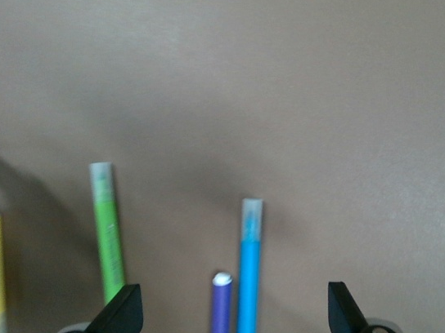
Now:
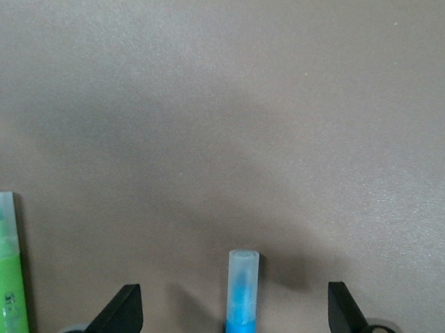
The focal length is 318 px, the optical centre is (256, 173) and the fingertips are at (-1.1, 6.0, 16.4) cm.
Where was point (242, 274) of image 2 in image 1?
[251, 211]
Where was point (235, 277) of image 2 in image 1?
[247, 213]
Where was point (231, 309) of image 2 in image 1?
[244, 233]
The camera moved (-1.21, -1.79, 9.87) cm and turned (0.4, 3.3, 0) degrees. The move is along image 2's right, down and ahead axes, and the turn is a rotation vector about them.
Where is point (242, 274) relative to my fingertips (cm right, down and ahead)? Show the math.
Same point in image 1: (251, 211)
Lens distortion: small
Corrected for the turn = (251, 211) rotated by (-0.4, -3.3, 0) degrees = (233, 213)
Shift in y = 213 − 274 = -61 px
Pixels from centre = 213 − 173 = 40 px
Depth = (focal length × move down − pixels from centre × move ahead) ÷ shift = (318 × (-1.79) − 40 × 9.87) ÷ (-61) = (-569.22 − 394.8) ÷ (-61) = -964.02 ÷ (-61) = 15.8 cm
Right of the camera = (x − centre x) × depth ÷ focal length = (242 − 256) × 15.8 ÷ 318 = -0.7 cm
Down from the camera = (y − centre y) × depth ÷ focal length = (274 − 173) × 15.8 ÷ 318 = 5.0 cm
Offset = (right, down, depth) − fingertips = (-0.7, 5.0, 15.8) − (-1.1, 6.0, 16.4) = (0.4, -1.0, -0.6) cm
If I closed now, would that point be between the fingertips? yes
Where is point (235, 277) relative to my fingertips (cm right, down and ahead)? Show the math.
Same point in image 1: (247, 213)
Lens distortion: small
Corrected for the turn = (247, 213) rotated by (-0.4, -3.3, 0) degrees = (229, 215)
Shift in y = 215 − 277 = -62 px
Pixels from centre = 215 − 173 = 42 px
Depth = (focal length × move down − pixels from centre × move ahead) ÷ shift = (318 × (-1.79) − 42 × 9.87) ÷ (-62) = (-569.22 − 414.54) ÷ (-62) = -983.76 ÷ (-62) = 15.9 cm
Right of the camera = (x − centre x) × depth ÷ focal length = (235 − 256) × 15.9 ÷ 318 = -1.1 cm
Down from the camera = (y − centre y) × depth ÷ focal length = (277 − 173) × 15.9 ÷ 318 = 5.2 cm
Offset = (right, down, depth) − fingertips = (-1.1, 5.2, 15.9) − (-1.1, 6.0, 16.4) = (0.0, -0.8, -0.5) cm
If I closed now, would that point be between the fingertips? yes
